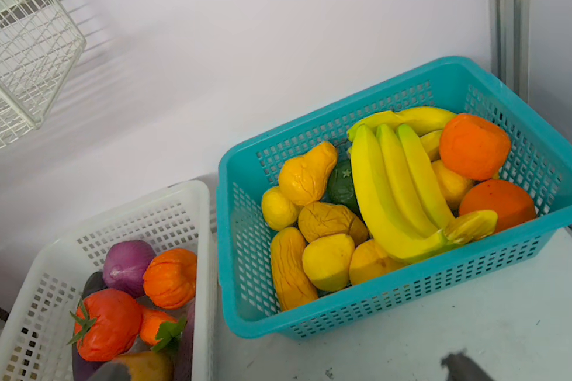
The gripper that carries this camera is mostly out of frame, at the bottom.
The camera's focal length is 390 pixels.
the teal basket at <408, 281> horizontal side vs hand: right
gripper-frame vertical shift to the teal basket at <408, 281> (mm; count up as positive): -151
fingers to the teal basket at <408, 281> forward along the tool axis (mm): 187
